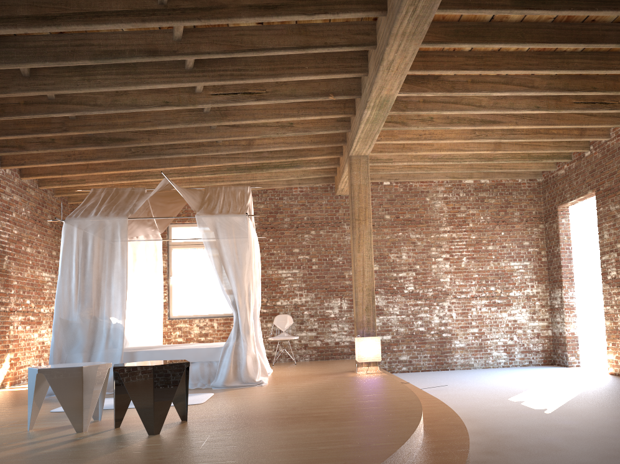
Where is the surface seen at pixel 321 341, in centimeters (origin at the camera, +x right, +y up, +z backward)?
(22, -206, -1018)

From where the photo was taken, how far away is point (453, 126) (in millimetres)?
7787

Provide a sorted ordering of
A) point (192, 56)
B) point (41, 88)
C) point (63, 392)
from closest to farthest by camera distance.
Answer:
point (63, 392), point (192, 56), point (41, 88)

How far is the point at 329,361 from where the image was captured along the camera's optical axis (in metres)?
9.92

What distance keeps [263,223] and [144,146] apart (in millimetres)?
2969

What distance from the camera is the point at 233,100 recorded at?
256 inches

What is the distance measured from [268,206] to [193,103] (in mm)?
4232

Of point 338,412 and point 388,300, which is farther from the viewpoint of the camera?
point 388,300

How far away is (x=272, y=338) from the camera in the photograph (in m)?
9.56

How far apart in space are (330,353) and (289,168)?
349cm

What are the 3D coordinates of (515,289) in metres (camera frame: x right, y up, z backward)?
(4.01, -1.12, -10.46)

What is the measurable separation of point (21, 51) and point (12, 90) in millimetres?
700

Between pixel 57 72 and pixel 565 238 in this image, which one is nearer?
pixel 57 72

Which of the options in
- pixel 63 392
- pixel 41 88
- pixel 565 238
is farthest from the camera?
pixel 565 238

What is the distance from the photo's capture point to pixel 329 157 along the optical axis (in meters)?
8.92

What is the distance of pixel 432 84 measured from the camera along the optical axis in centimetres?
662

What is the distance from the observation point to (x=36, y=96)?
6435mm

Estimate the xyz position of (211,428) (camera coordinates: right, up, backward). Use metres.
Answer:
(-0.71, -1.43, -3.94)

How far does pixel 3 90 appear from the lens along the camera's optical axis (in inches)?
229

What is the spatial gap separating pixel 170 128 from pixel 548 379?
6.69 meters

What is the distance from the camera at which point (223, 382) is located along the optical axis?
640 centimetres

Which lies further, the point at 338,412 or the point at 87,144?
the point at 87,144

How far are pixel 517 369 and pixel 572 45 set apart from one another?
247 inches
